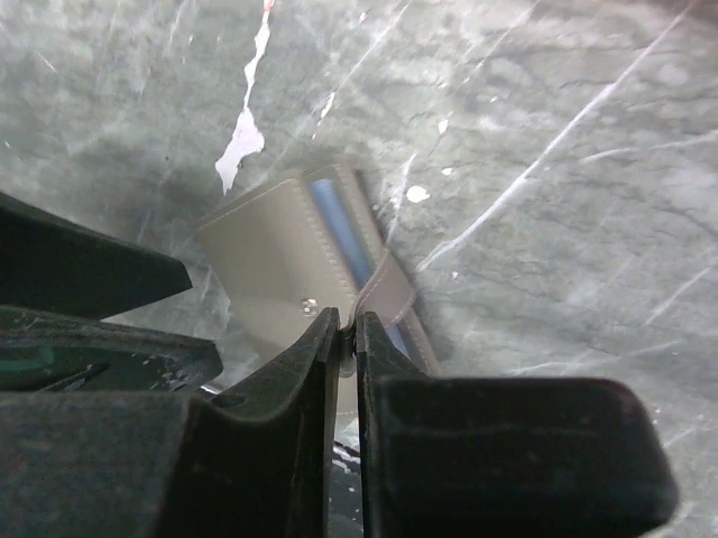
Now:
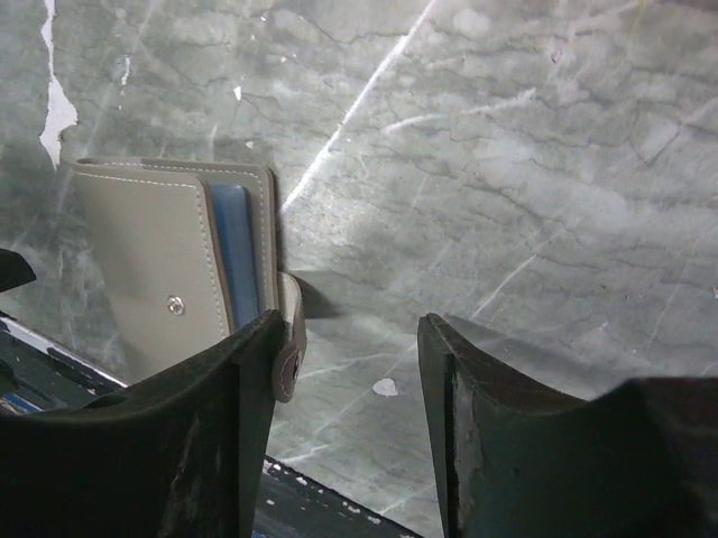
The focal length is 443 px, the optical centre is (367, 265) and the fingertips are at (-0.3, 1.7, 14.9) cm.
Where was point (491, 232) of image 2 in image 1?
[672, 248]
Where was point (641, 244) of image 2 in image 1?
out of view
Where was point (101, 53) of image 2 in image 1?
[305, 88]
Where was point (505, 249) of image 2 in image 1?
[683, 262]
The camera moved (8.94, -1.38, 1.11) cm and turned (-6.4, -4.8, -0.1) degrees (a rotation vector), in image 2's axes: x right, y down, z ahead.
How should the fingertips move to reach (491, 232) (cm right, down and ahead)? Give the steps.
In image 1: (672, 248)
Lens distortion: small
Corrected for the turn = (672, 248) rotated by (6.4, 4.8, 0.1) degrees = (734, 196)
Parallax in x = 734 - 491 = 243 px
Pixels from centre = 734 - 367 = 367 px
Depth = (focal length * move right - pixels from centre * move ahead) / parallax = (443 * 8.94 - 367 * 1.11) / 243 = (3960.42 - 407.37) / 243 = 3553.05 / 243 = 14.6 cm
Right of the camera = (x - centre x) * depth / focal length = (491 - 367) * 14.6 / 443 = 4.1 cm
Down from the camera = (y - centre y) * depth / focal length = (232 - 265) * 14.6 / 443 = -1.1 cm
From the fingertips = (right, down, depth) - fingertips = (4.1, -1.1, 14.6) - (-0.3, 1.7, 14.9) = (4.4, -2.8, -0.3) cm
Is that point where the fingertips would close? no
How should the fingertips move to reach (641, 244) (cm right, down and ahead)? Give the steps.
In image 1: out of view, so can't triangulate
Depth by eye ≈ 13.1 cm
Right of the camera = (x - centre x) * depth / focal length = (641 - 367) * 13.1 / 443 = 8.1 cm
Down from the camera = (y - centre y) * depth / focal length = (244 - 265) * 13.1 / 443 = -0.6 cm
From the fingertips = (right, down, depth) - fingertips = (8.1, -0.6, 13.1) - (-0.3, 1.7, 14.9) = (8.4, -2.3, -1.8) cm
Is that point where the fingertips would close? no
